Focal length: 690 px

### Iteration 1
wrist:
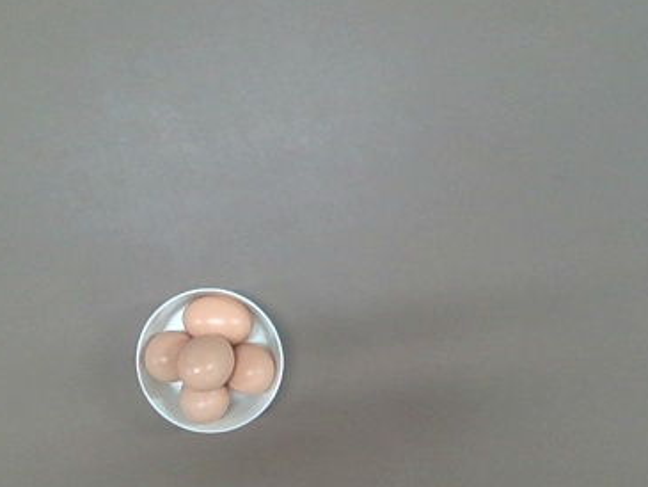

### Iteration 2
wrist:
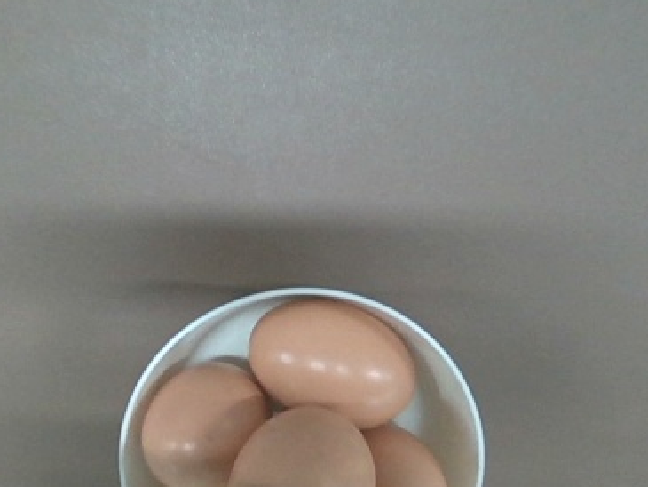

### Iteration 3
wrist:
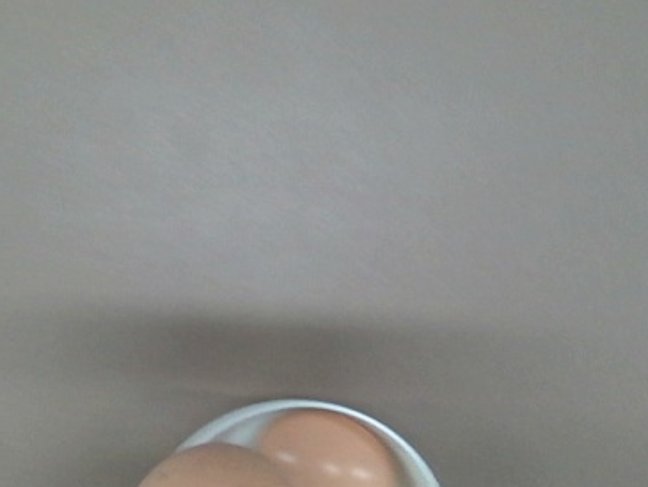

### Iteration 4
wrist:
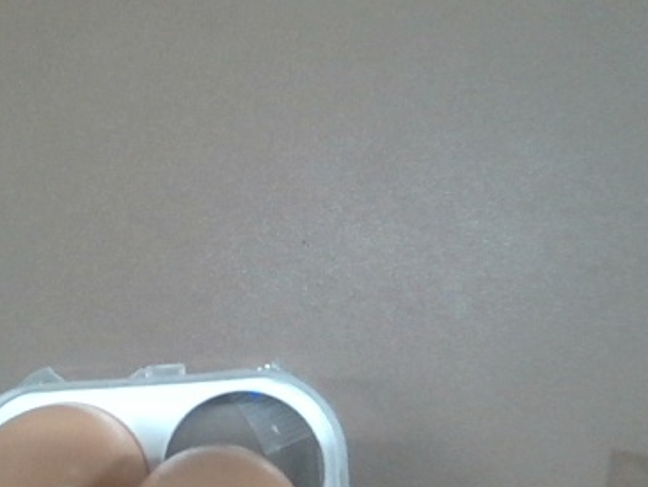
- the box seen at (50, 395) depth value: 174 millimeters
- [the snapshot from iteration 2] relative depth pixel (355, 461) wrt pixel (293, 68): -47 millimeters
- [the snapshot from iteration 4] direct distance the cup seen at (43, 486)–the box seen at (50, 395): 31 millimeters
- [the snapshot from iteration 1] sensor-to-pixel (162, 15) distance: 575 millimeters
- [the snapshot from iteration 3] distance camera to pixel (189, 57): 296 millimeters
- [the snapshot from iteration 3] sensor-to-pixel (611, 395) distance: 310 millimeters
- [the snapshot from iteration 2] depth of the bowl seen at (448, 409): 238 millimeters
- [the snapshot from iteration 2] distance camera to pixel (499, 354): 265 millimeters
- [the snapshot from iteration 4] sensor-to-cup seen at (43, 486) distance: 149 millimeters
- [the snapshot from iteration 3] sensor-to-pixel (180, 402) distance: 296 millimeters
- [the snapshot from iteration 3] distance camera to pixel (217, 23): 297 millimeters
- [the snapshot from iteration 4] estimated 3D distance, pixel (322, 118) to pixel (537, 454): 124 millimeters
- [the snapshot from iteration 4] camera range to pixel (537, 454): 211 millimeters
